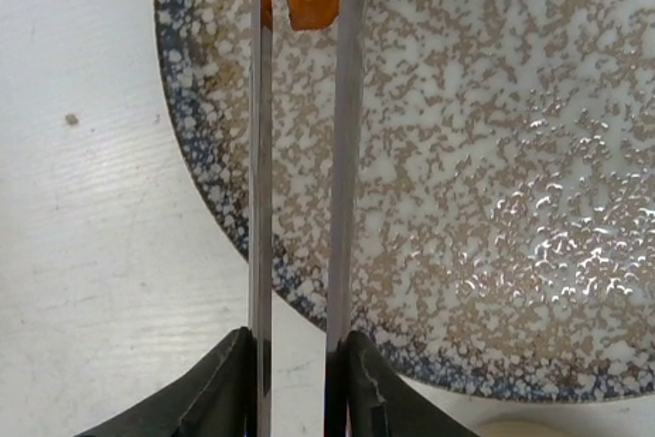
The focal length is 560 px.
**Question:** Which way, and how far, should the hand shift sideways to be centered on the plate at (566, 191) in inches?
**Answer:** Right: 3.6 in

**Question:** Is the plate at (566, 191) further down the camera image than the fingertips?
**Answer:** No

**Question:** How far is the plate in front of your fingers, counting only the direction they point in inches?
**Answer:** 2.6 in

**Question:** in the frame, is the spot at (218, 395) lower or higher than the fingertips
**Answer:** Lower

